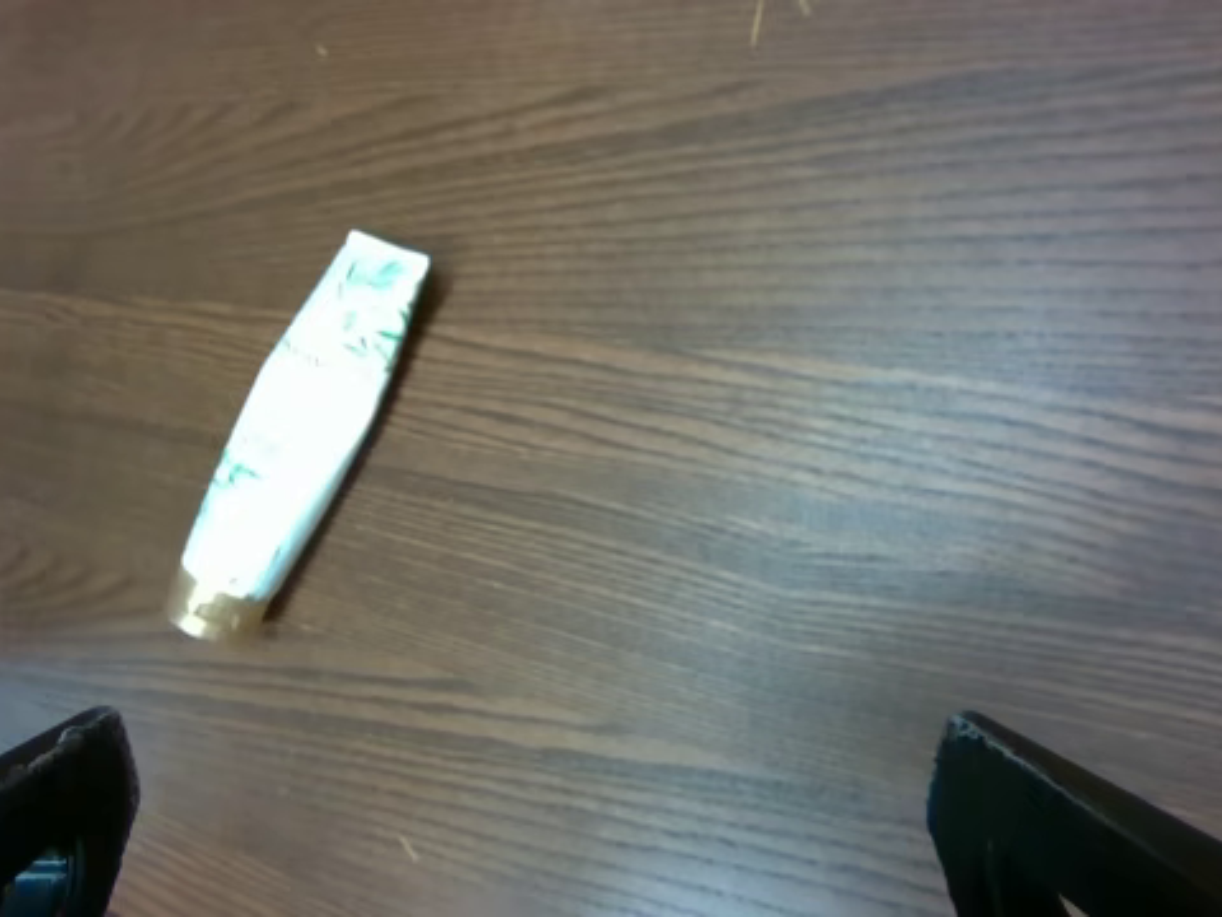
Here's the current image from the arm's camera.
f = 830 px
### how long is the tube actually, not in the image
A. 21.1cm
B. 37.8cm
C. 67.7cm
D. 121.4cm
A

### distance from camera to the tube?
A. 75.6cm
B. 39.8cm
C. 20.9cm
B

